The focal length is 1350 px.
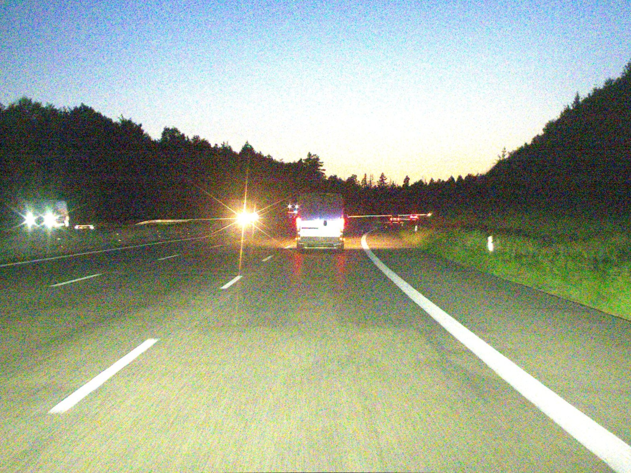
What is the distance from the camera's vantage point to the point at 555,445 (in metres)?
9.30

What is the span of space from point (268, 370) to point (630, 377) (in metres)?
3.62

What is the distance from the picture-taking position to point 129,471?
26.8ft

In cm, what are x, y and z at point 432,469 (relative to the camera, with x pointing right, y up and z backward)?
(73, -143, -837)

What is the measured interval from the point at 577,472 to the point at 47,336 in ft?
33.4

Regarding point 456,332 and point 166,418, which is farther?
point 456,332

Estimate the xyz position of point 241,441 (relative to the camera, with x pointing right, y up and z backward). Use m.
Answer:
(-0.51, -1.41, -9.35)

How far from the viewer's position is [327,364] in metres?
14.3

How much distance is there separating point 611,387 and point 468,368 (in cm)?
183

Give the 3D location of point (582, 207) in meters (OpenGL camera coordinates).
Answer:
(11.46, 1.26, -57.86)

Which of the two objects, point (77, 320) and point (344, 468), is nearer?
point (344, 468)

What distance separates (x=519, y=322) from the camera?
19874 mm

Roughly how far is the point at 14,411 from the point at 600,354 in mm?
7482

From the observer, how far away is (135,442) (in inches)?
365

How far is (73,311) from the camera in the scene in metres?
21.2

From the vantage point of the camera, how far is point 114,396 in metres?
11.6

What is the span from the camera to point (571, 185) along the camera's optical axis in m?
65.9

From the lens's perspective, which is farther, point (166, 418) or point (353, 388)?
point (353, 388)

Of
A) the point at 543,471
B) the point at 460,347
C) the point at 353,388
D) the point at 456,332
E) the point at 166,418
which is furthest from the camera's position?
the point at 456,332

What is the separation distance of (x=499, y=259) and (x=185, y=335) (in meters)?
24.2

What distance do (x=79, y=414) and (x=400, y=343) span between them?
271 inches

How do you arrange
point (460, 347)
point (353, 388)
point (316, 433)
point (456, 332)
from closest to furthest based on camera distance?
point (316, 433) → point (353, 388) → point (460, 347) → point (456, 332)

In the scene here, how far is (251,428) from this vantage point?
32.5 ft
